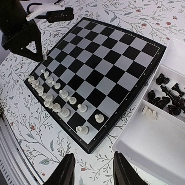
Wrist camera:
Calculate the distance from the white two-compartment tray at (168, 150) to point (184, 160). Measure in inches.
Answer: 1.6 inches
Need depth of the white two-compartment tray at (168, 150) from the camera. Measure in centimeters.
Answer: 19.6 centimeters
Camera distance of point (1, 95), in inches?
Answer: 15.9 inches
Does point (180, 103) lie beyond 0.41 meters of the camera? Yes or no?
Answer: No
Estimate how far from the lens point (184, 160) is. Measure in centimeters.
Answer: 17.7 centimeters
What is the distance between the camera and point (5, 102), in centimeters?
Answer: 38.0 centimeters
